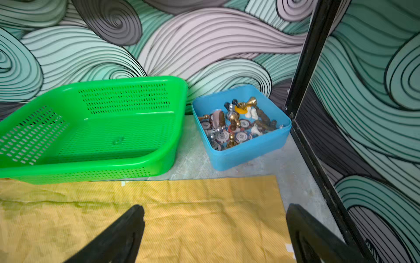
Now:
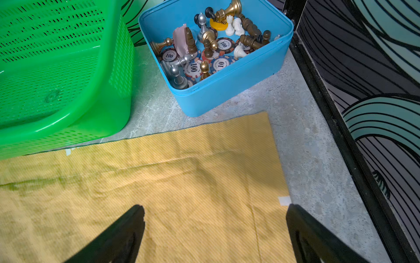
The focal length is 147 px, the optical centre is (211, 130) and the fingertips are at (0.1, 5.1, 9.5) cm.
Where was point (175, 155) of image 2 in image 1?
[205, 198]
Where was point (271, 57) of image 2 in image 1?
[278, 137]
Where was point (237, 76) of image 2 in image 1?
[255, 147]
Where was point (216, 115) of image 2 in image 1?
[237, 172]
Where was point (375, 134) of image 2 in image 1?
[360, 205]
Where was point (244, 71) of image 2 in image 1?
[260, 144]
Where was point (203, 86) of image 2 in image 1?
[232, 150]
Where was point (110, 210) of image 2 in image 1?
[149, 236]
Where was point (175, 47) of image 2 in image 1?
[211, 121]
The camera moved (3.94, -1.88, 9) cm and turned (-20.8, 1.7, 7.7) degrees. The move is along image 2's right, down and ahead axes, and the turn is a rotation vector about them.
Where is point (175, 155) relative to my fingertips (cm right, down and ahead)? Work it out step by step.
Same point in image 1: (205, 198)
Lens distortion: small
Corrected for the turn = (205, 198) rotated by (20.8, -1.7, -7.7) degrees = (206, 141)
Disparity in x = 206 − 175 = 31 px
Pixels from centre = 206 − 211 = -5 px
Depth = (focal length × move right − pixels from centre × move ahead) ÷ disparity = (147 × 3.94 − (-5) × 9) ÷ 31 = (579.18 − (-45)) ÷ 31 = 624.18 ÷ 31 = 20.1 cm
Right of the camera ≈ -4.9 cm
Down from the camera ≈ 3.2 cm
Offset = (right, down, depth) − fingertips = (-4.9, 3.2, 20.1) − (0.1, 5.1, 9.5) = (-5.0, -1.9, 10.6) cm
Would closing now pinch that exact spot? no
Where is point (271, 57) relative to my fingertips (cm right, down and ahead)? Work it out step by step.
Same point in image 1: (278, 137)
Lens distortion: small, but non-square pixels can throw off triangulation
Depth by eye ≈ 20.4 cm
Right of the camera ≈ 8.4 cm
Down from the camera ≈ -9.4 cm
Offset = (right, down, depth) − fingertips = (8.4, -9.4, 20.4) − (0.1, 5.1, 9.5) = (8.3, -14.5, 10.9) cm
Would closing now pinch that exact spot? no
